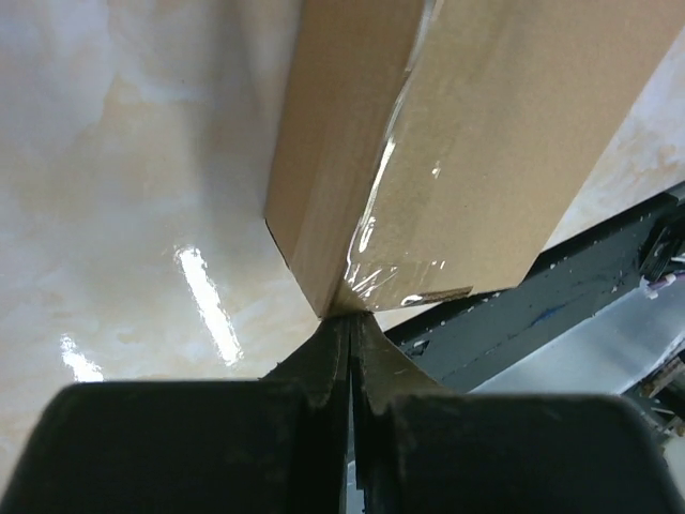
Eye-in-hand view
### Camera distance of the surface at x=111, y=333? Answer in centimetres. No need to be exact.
~15 cm

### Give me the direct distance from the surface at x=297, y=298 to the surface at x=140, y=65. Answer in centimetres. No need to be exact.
~11 cm

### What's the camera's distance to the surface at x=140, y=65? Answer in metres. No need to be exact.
~0.10 m

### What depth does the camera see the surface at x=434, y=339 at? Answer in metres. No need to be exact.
~0.27 m

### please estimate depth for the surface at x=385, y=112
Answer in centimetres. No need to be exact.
~9 cm

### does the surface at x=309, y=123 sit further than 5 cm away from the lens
yes

